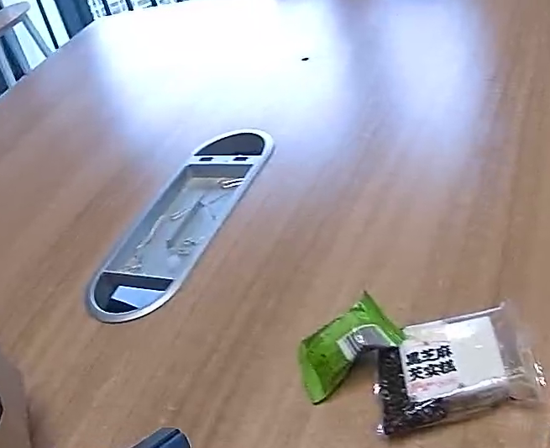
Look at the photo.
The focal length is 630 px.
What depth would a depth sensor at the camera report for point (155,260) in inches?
About 19.9 inches from the camera.
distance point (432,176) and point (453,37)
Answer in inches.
Looks like 11.2 inches.
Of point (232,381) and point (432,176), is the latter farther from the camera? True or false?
true
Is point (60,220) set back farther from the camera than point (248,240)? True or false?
true
